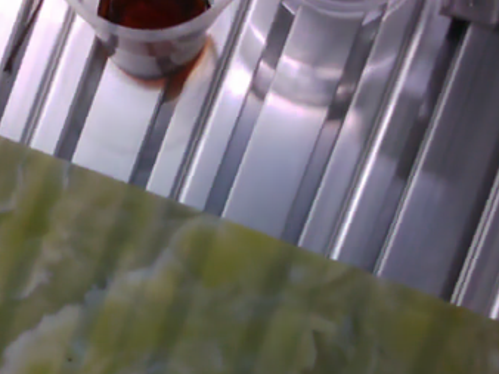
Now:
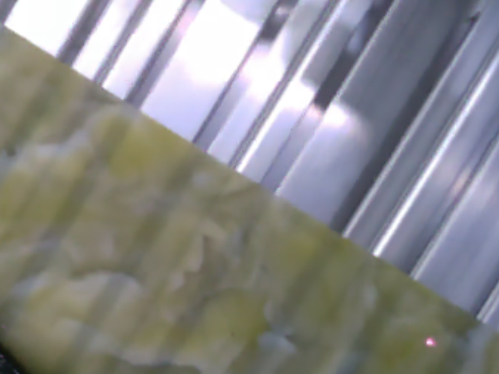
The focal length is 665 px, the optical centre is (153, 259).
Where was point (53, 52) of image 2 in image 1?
[125, 178]
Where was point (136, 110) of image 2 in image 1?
[218, 217]
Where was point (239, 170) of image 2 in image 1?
[334, 257]
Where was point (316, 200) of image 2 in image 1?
[421, 273]
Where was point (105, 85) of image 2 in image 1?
[182, 199]
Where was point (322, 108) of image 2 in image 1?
[405, 180]
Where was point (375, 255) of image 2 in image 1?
[492, 317]
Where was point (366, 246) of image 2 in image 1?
[482, 309]
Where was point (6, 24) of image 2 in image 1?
[73, 161]
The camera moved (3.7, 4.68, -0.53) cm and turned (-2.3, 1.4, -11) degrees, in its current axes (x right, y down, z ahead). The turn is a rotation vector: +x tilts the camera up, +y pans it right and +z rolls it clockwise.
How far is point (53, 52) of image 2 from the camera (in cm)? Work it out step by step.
In image 1: (125, 178)
Lens distortion: small
Without the rotation = (125, 178) rotated by (2.3, -1.4, 11) degrees = (127, 145)
Parallax in y = 145 - 52 = 93 px
Pixels from centre = 145 - 259 = -114 px
Depth = (focal length * move down - pixels from centre * move ahead) / parallax = (665 * 4.68 - (-114) * (-0.53)) / 93 = (3112.2 - 60.42) / 93 = 3051.78 / 93 = 32.8 cm
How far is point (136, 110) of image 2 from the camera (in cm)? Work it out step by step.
In image 1: (218, 217)
Lens distortion: small
Without the rotation = (218, 217) rotated by (2.3, -1.4, 11) degrees = (211, 202)
Parallax in y = 202 - 110 = 92 px
Pixels from centre = 202 - 259 = -57 px
Depth = (focal length * move down - pixels from centre * move ahead) / parallax = (665 * 4.68 - (-57) * (-0.53)) / 92 = (3112.2 - 30.21) / 92 = 3081.99 / 92 = 33.5 cm
